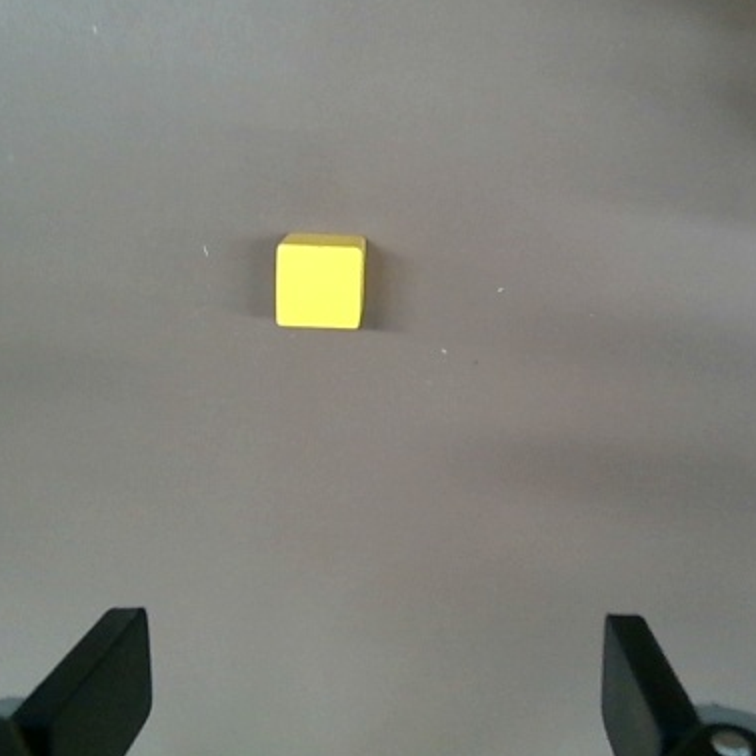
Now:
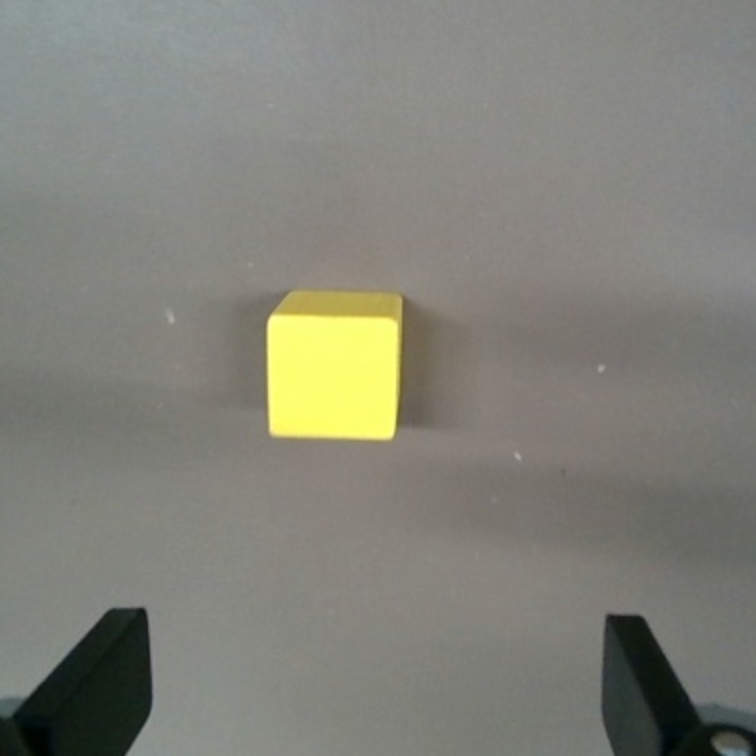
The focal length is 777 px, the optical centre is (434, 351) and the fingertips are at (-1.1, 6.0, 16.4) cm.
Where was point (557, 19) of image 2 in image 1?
[467, 52]
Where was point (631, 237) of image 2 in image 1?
[521, 200]
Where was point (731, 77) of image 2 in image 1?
[583, 94]
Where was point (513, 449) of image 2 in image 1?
[441, 346]
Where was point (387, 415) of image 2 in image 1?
[354, 310]
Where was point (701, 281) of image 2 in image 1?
[568, 231]
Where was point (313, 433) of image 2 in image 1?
[305, 324]
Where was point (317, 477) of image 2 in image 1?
[306, 362]
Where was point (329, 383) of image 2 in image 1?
[317, 289]
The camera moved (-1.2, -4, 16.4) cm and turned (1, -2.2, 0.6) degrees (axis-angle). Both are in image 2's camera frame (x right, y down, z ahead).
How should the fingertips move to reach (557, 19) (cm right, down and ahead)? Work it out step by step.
Same point in image 1: (467, 52)
Lens distortion: small
Corrected for the turn = (467, 52) rotated by (-1, 2.2, -0.6) degrees = (494, 66)
Parallax in x = 494 - 557 = -63 px
Pixels from centre = 494 - 434 = 60 px
Depth = (focal length * move right - pixels from centre * move ahead) / parallax = (777 * (-1.2) - 60 * 16.4) / (-63) = (-932.4 - 984) / (-63) = -1916.4 / (-63) = 30.4 cm
Right of the camera = (x - centre x) * depth / focal length = (557 - 434) * 30.4 / 777 = 4.8 cm
Down from the camera = (y - centre y) * depth / focal length = (19 - 351) * 30.4 / 777 = -13.0 cm
From the fingertips = (right, down, depth) - fingertips = (4.8, -13.0, 30.4) - (-1.1, 6.0, 16.4) = (5.9, -19.0, 14.0) cm
Would the fingertips close on that exact spot? no
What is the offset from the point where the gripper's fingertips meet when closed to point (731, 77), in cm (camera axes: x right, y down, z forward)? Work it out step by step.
Same point in image 1: (583, 94)
Lens distortion: small
Corrected for the turn = (583, 94) rotated by (-1, 2.2, -0.6) degrees = (611, 105)
Parallax in x = 611 - 731 = -120 px
Pixels from centre = 611 - 434 = 177 px
Depth = (focal length * move right - pixels from centre * move ahead) / parallax = (777 * (-1.2) - 177 * 16.4) / (-120) = (-932.4 - 2902.8) / (-120) = -3835.2 / (-120) = 32.0 cm
Right of the camera: about 12.3 cm
Down from the camera: about -11.4 cm
From the fingertips = (right, down, depth) - fingertips = (12.3, -11.4, 32.0) - (-1.1, 6.0, 16.4) = (13.4, -17.4, 15.6) cm
Would the fingertips close on that exact spot? no
